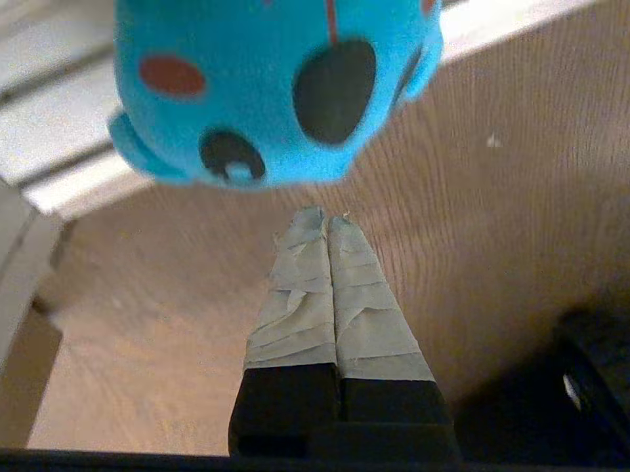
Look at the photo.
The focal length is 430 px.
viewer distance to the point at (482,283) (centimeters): 53.6
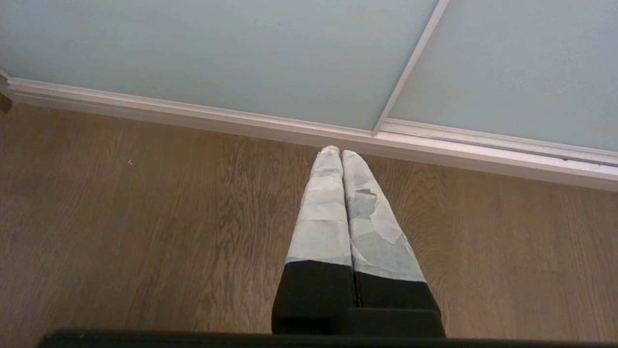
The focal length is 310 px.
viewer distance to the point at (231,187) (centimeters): 76.4
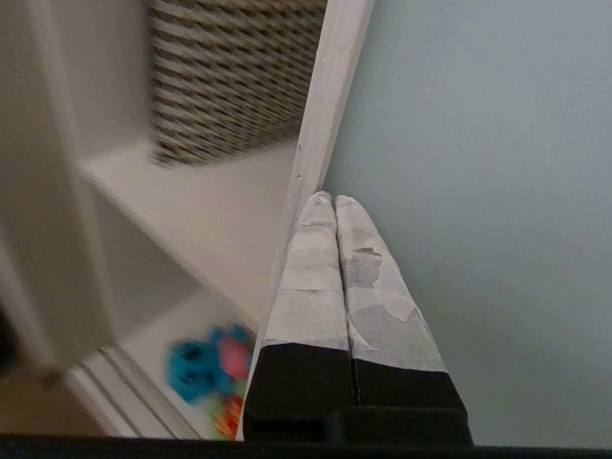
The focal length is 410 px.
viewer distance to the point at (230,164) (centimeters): 60.9
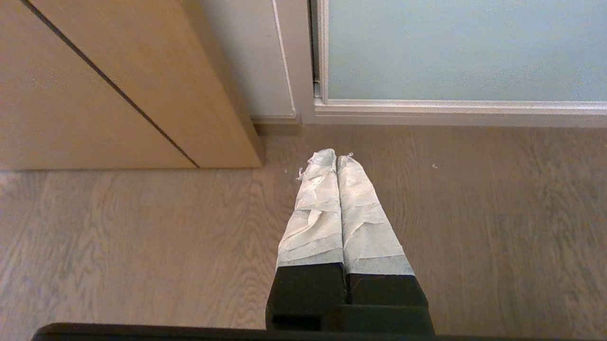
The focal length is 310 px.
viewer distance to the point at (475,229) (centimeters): 71.5
